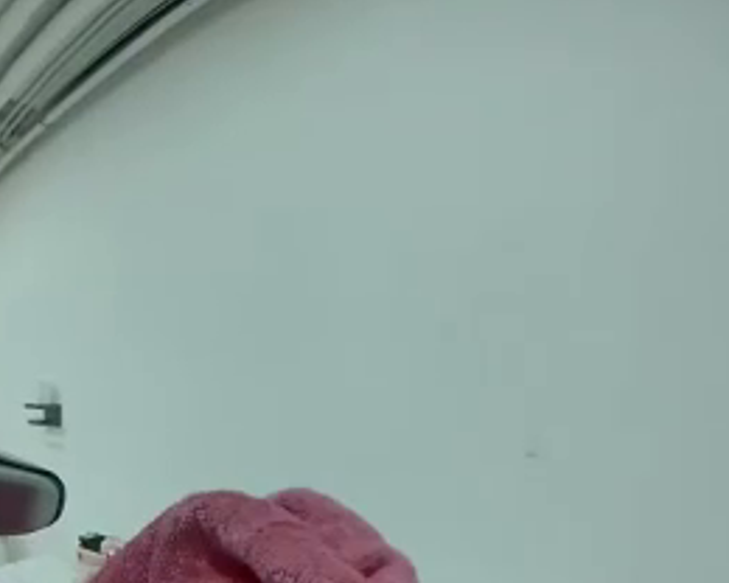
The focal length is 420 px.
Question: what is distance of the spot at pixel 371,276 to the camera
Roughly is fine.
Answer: About 98 cm from the camera.

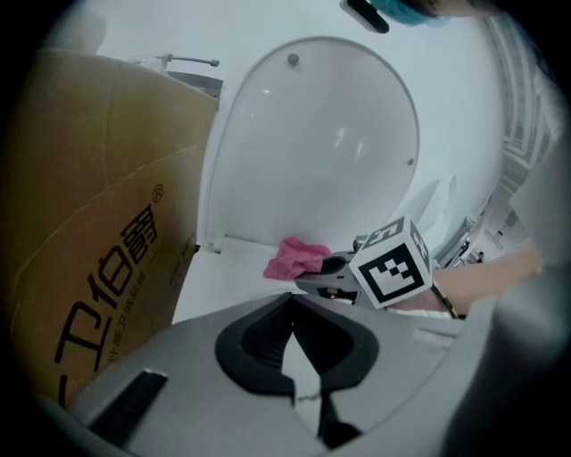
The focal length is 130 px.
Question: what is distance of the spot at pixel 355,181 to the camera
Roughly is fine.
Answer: About 22 cm from the camera.

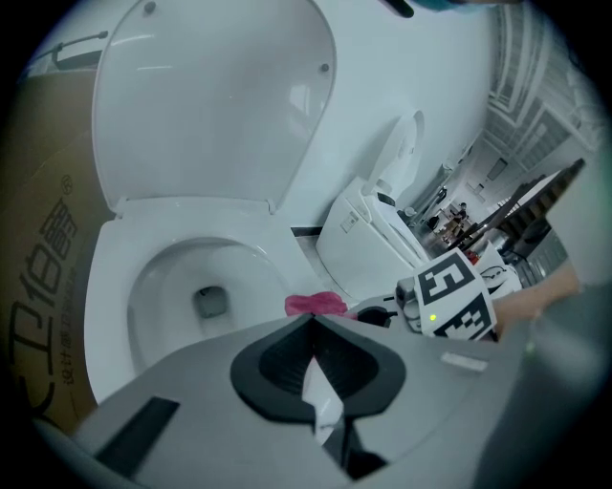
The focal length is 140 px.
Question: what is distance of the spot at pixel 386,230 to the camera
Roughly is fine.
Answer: About 62 cm from the camera.

